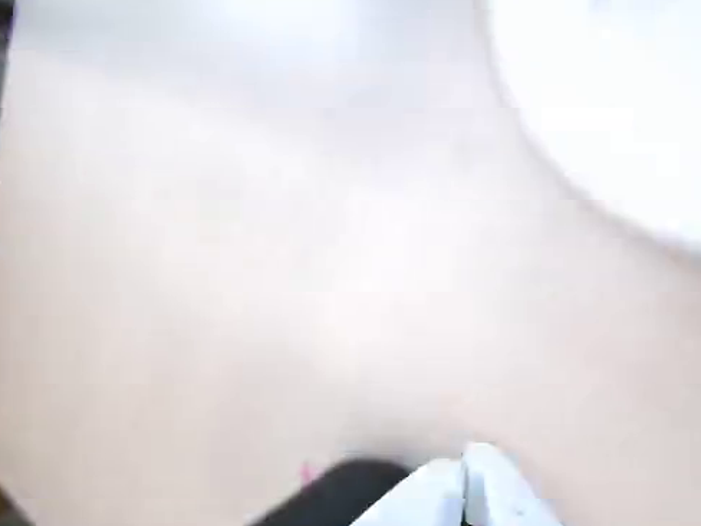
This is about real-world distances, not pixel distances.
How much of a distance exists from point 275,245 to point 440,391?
85 millimetres

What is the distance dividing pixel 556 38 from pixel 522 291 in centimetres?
8.1

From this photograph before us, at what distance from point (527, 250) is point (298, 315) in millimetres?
99

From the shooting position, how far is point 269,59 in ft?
0.941

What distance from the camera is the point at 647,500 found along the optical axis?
0.787 feet

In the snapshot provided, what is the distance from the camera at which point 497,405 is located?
263 millimetres

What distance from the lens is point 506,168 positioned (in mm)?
243

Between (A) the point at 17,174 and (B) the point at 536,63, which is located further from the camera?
(A) the point at 17,174

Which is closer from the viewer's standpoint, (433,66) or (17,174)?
(433,66)

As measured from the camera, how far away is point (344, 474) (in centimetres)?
28.8

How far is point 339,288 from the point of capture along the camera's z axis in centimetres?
29.0

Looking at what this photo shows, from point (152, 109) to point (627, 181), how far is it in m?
0.207

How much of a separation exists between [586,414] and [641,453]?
2.3 cm

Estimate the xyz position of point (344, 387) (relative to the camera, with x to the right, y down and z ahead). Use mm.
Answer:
(-3, 47, 298)

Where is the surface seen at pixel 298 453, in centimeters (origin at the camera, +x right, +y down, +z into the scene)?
(-2.3, 7.9, 32.1)

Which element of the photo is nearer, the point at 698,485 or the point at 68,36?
the point at 698,485

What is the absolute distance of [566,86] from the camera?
0.732 ft

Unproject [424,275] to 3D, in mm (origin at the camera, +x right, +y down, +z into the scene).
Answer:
(25, 4, 268)

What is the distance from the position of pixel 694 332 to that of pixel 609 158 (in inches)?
2.33

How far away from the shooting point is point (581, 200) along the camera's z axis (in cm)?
23.2

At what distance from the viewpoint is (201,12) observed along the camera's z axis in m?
0.304
